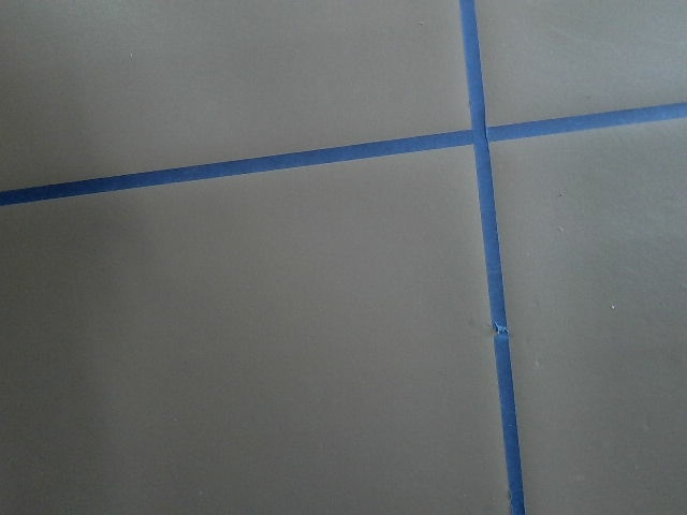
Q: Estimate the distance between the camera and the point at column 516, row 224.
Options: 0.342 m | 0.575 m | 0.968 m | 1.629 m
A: 0.342 m
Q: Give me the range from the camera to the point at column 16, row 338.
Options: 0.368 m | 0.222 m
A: 0.368 m
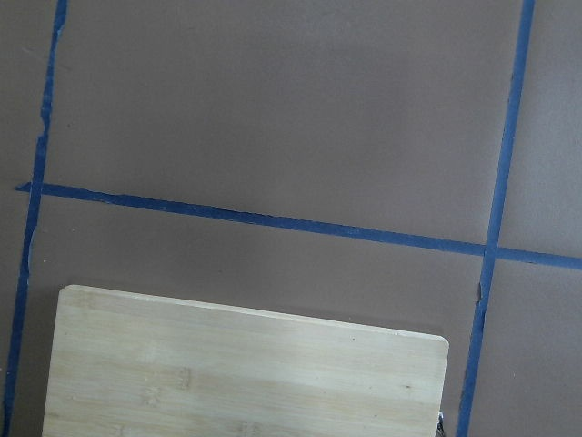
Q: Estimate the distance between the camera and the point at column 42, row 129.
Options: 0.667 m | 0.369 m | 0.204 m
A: 0.369 m
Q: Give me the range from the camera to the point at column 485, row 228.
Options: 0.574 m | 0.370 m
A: 0.370 m
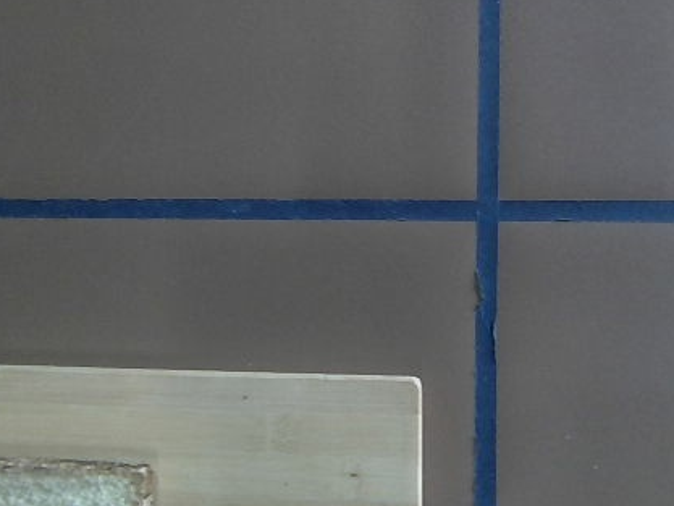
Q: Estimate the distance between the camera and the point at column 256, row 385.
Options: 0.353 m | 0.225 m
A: 0.353 m
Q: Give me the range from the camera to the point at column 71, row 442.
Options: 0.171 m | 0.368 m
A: 0.368 m
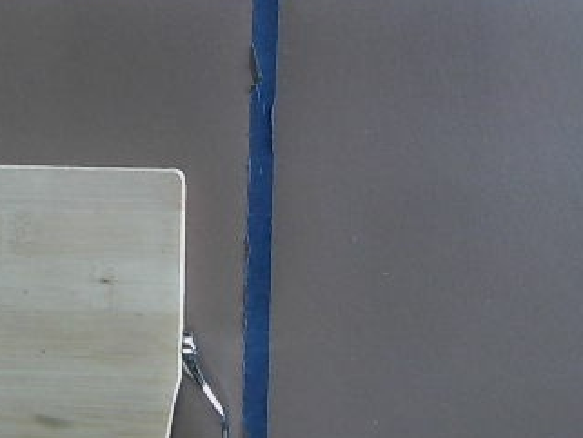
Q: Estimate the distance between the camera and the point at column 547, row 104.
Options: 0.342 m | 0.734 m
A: 0.342 m
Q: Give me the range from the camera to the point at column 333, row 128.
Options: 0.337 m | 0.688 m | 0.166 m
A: 0.337 m
